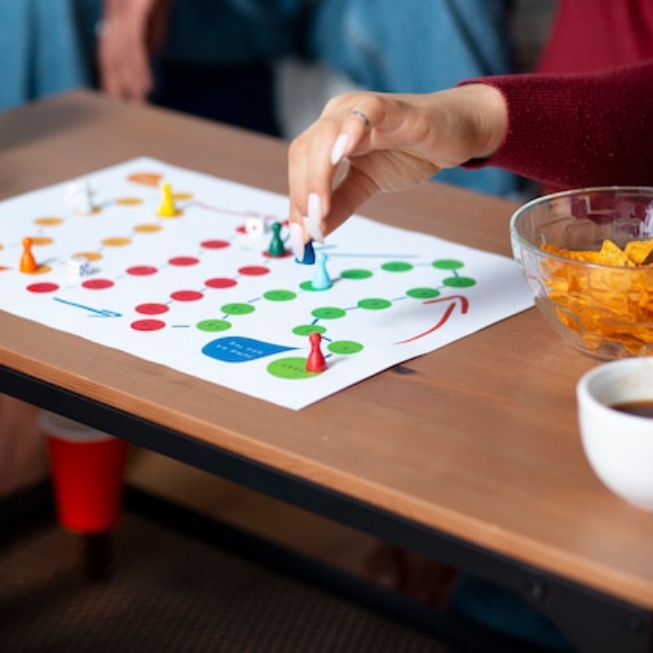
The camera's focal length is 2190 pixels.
The actual length of the red plastic cup at pixel (x=85, y=473) is close to 0.10 m.
Of the paper game board and the red plastic cup at pixel (x=85, y=473), the shallower in depth is the paper game board.
